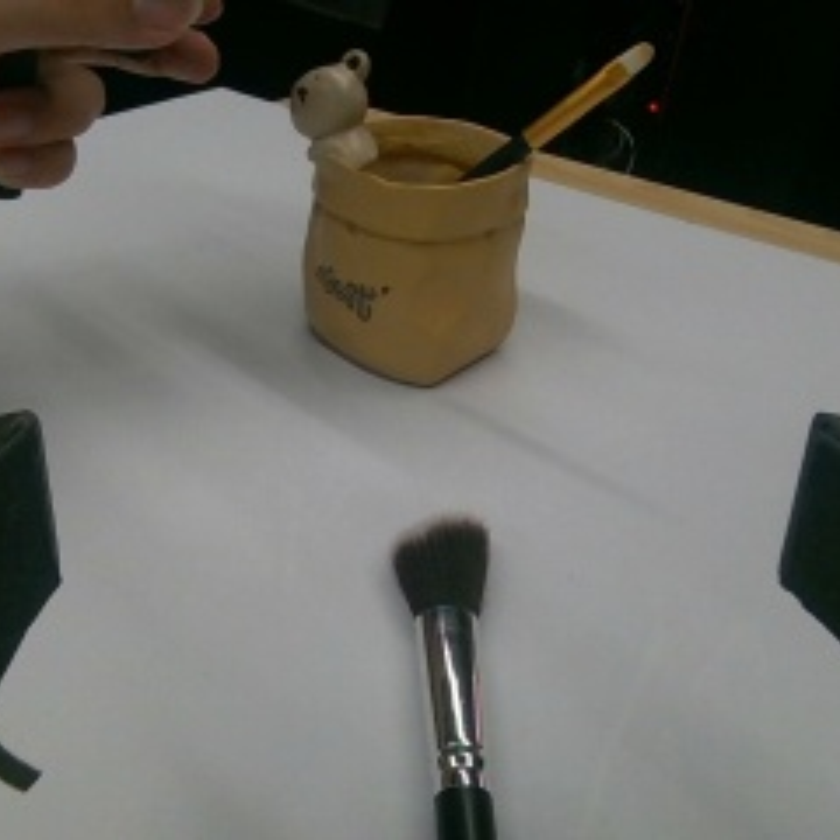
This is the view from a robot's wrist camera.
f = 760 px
### For the black handle at pixel (x=15, y=71) to end up at the tan pouch at pixel (x=414, y=236), does it shift right or left?
(A) left
(B) right
B

### Is the tan pouch at pixel (x=414, y=236) too wide to fit between the fingers when they open to 10 centimetres?
(A) Yes
(B) No
B

### The black handle at pixel (x=15, y=71) is fixed in place; which horizontal direction should the makeup brush at pixel (x=442, y=551) be shifted to reach it?
(A) left
(B) right
A

